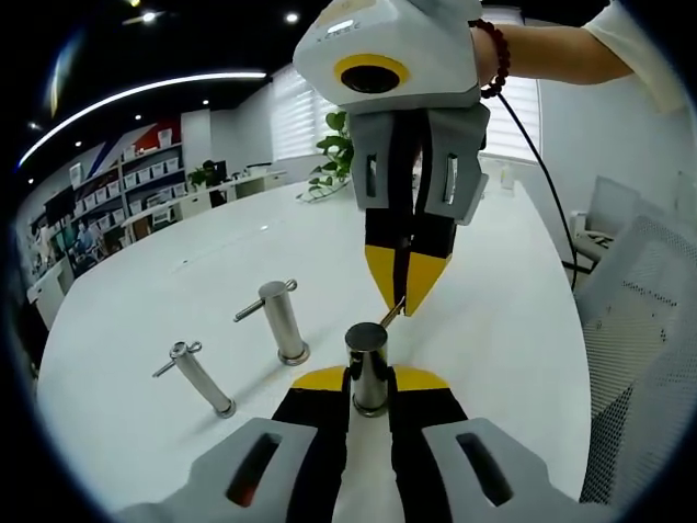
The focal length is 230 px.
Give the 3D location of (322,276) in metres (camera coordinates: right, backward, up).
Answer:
(-0.032, -0.283, -0.019)

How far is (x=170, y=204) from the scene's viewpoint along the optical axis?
220.3 centimetres

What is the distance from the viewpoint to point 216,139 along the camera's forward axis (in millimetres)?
4135

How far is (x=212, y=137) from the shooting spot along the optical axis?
403.6cm

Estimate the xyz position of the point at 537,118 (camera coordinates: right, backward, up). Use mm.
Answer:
(1705, -1279, 1345)

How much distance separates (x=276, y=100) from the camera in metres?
3.344

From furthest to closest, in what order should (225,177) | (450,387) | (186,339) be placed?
(225,177) → (186,339) → (450,387)

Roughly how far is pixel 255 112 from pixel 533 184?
4.899 metres

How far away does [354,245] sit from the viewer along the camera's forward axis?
0.367 metres

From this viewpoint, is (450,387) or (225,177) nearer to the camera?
(450,387)

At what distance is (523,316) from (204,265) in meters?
0.459

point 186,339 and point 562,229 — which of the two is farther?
point 562,229

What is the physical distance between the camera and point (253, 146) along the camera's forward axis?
4176 millimetres

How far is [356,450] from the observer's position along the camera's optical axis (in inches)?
3.95

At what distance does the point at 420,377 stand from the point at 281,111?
444.0 cm

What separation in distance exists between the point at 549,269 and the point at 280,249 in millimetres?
429

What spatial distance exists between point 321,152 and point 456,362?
3.430 m

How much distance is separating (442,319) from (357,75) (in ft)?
0.646

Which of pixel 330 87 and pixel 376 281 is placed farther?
pixel 376 281

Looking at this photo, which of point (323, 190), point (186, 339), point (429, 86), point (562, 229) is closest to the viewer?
point (429, 86)

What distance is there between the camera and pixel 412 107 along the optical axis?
99 millimetres

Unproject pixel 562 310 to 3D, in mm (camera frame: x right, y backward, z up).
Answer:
(233, -168, -54)

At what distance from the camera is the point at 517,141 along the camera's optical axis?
150.8 cm
